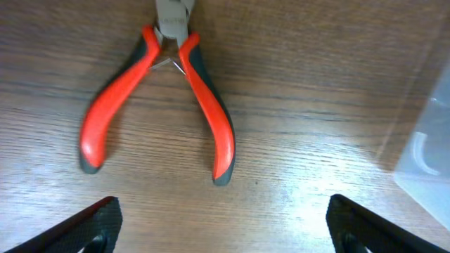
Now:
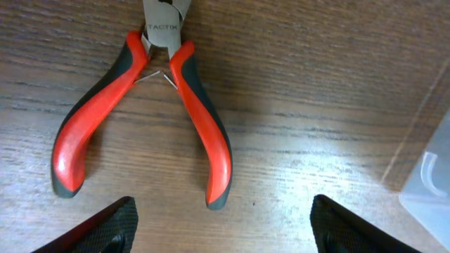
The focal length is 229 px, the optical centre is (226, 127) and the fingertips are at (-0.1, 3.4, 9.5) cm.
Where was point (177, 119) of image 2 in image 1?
[186, 103]
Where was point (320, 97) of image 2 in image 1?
[313, 81]
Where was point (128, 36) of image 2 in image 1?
[142, 30]
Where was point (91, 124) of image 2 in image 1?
[110, 109]
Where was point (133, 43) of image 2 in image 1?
[147, 36]
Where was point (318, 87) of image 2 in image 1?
[310, 72]
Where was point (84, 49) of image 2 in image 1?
[105, 43]
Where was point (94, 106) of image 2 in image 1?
[112, 93]
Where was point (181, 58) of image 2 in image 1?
[188, 49]
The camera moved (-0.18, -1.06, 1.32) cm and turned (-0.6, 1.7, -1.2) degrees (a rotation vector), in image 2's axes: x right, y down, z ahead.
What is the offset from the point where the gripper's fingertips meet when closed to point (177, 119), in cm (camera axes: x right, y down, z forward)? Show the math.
In image 1: (186, 103)
Lens distortion: small
Without the rotation = (186, 103) rotated by (0.6, -1.7, 1.2) degrees = (179, 100)
Shift in y = 100 - 119 = -19 px
Pixels from centre = 100 - 127 = -27 px
Depth = (focal length × move down - pixels from centre × move ahead) / shift = (229 × (-1.06) - (-27) × 1.32) / (-19) = (-242.74 - (-35.64)) / (-19) = -207.1 / (-19) = 10.9 cm
Right of the camera = (x - centre x) × depth / focal length = (177 - 226) × 10.9 / 229 = -2.3 cm
Down from the camera = (y - centre y) × depth / focal length = (119 - 127) × 10.9 / 229 = -0.4 cm
Offset = (right, down, depth) - fingertips = (-2.3, -0.4, 10.9) - (-0.1, 3.4, 9.5) = (-2.2, -3.8, 1.4) cm
Between the fingers? no
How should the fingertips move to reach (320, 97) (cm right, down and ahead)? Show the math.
In image 1: (313, 81)
Lens distortion: small
Without the rotation = (313, 81) rotated by (0.6, -1.7, 1.2) degrees = (306, 81)
Shift in y = 81 - 97 = -16 px
Pixels from centre = 81 - 127 = -46 px
Depth = (focal length × move down - pixels from centre × move ahead) / shift = (229 × (-1.06) - (-46) × 1.32) / (-16) = (-242.74 - (-60.72)) / (-16) = -182.02 / (-16) = 11.4 cm
Right of the camera = (x - centre x) × depth / focal length = (320 - 226) × 11.4 / 229 = 4.7 cm
Down from the camera = (y - centre y) × depth / focal length = (97 - 127) × 11.4 / 229 = -1.5 cm
Offset = (right, down, depth) - fingertips = (4.7, -1.5, 11.4) - (-0.1, 3.4, 9.5) = (4.8, -4.9, 1.9) cm
Between the fingers? no
